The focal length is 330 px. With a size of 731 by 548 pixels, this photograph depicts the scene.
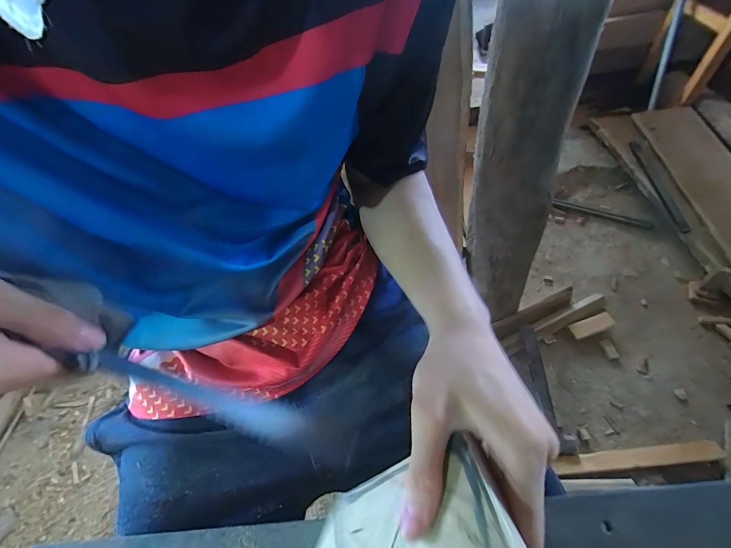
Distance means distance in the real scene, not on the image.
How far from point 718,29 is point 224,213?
77.51 inches

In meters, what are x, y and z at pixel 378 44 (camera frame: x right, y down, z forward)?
(0.008, -0.143, 0.204)

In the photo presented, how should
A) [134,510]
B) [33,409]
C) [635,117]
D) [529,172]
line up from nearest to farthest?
[134,510] < [529,172] < [33,409] < [635,117]

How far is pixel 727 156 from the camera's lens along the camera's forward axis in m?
1.128

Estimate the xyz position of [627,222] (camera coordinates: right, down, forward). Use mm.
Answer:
(950, -188, 1191)

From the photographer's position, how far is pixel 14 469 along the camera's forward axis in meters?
1.071

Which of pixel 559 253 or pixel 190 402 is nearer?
pixel 190 402

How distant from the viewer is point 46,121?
6.52 inches

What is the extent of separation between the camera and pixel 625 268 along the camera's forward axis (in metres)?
1.093

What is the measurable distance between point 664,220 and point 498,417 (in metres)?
1.456

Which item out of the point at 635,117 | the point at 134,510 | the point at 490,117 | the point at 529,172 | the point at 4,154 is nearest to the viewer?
the point at 4,154

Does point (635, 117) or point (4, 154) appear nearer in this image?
point (4, 154)

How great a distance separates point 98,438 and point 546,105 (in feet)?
2.970

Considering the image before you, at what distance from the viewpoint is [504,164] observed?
0.771 m

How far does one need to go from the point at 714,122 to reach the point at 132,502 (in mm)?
1877

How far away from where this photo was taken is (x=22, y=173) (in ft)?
0.567

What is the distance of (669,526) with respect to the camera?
0.229 m

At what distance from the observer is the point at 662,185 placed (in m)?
1.190

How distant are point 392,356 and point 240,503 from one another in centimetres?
19.9

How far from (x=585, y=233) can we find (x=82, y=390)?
1.929 metres

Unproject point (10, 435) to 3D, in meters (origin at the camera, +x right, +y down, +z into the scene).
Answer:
(-1.228, 0.559, 1.136)

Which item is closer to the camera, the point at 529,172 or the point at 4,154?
the point at 4,154

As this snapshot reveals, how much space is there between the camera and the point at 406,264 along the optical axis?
11.97 inches
